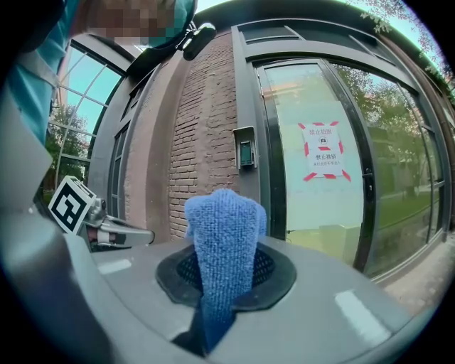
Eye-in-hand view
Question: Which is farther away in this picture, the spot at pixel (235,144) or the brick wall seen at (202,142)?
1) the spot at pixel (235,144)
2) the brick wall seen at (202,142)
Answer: 2) the brick wall seen at (202,142)

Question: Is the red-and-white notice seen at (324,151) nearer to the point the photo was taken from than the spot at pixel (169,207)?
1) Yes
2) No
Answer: 1) Yes

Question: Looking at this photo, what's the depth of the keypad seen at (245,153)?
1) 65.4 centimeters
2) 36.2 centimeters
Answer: 1) 65.4 centimeters

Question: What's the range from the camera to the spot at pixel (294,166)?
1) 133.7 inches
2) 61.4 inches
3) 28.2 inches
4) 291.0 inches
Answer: 3) 28.2 inches

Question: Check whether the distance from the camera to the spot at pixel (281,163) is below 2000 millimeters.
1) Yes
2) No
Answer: 1) Yes

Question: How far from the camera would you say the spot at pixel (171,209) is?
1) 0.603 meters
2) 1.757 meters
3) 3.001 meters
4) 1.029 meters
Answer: 4) 1.029 meters

